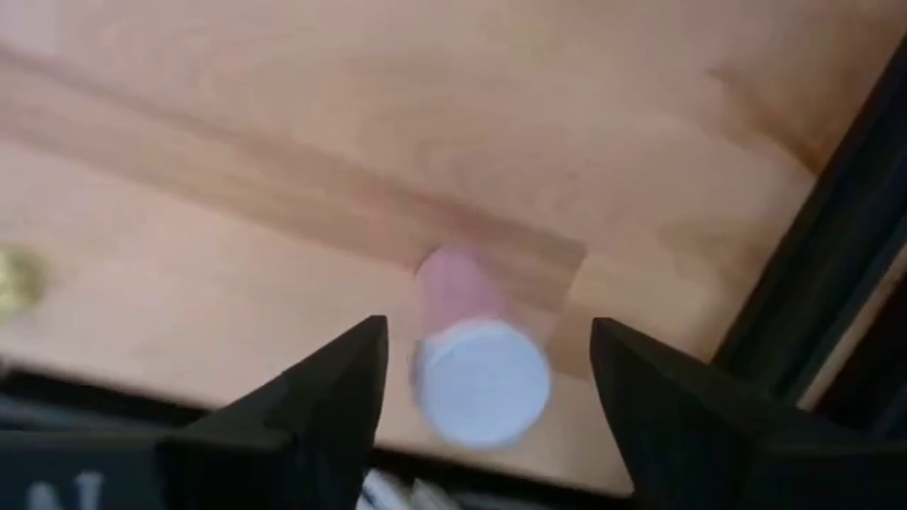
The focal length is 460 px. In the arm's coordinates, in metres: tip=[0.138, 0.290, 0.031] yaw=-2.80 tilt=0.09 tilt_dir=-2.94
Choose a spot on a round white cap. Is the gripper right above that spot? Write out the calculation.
Round white cap: pixel (479, 376)
Spot straight below the gripper: (497, 333)
Error right in the image: about -0.007 m
Error up in the image: about 0.002 m
Image right, in the arm's axes = (cos(yaw), sin(yaw)) = (cos(-2.80), sin(-2.80)) = (-0.942, -0.335)
Image up, in the arm's axes = (-sin(yaw), cos(yaw)) = (0.335, -0.942)
Move = error right * image right + error up * image up = -0.007 * (-0.942, -0.335) + 0.002 * (0.335, -0.942) = (0.007, 0.000) m
New position = tip + move = (0.138, 0.290) + (0.007, 0.000) = (0.145, 0.290) m
Length of the move = sqrt(0.007^2 + 0.000^2) = 0.007 m
Lined up (within 0.02 m)? 0.007 < 0.02, so yes
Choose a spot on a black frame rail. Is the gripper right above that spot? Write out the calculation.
Black frame rail: pixel (817, 284)
Spot straight below the gripper: (497, 333)
Error right in the image: about 0.114 m
Error up in the image: about -0.007 m, ignoring height (the point only appears above the landing spot because of the viewpoint)
Image right, in the arm's axes = (cos(yaw), sin(yaw)) = (cos(-2.80), sin(-2.80)) = (-0.942, -0.335)
Image up, in the arm's axes = (-sin(yaw), cos(yaw)) = (0.335, -0.942)
Move = error right * image right + error up * image up = 0.114 * (-0.942, -0.335) + (-0.007) * (0.335, -0.942) = (-0.110, -0.032) m
New position = tip + move = (0.138, 0.290) + (-0.110, -0.032) = (0.028, 0.258) m
Length of the move = sqrt((-0.110)^2 + (-0.032)^2) = 0.115 m
Lined up (within 0.02 m)? 0.115 >= 0.02, so no
